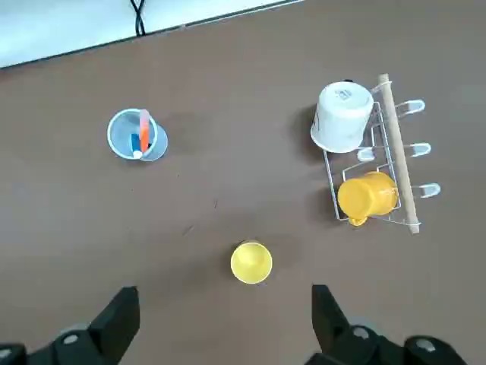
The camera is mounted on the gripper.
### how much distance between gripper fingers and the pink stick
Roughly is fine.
roughly 44 cm

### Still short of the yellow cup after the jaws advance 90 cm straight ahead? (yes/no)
no

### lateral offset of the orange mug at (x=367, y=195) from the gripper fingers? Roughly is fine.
right by 20 cm

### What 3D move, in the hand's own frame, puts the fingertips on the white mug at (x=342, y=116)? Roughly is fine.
right by 16 cm, up by 12 cm and forward by 32 cm

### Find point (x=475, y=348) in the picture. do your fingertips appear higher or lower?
higher

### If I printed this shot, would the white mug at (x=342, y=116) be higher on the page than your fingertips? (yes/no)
yes

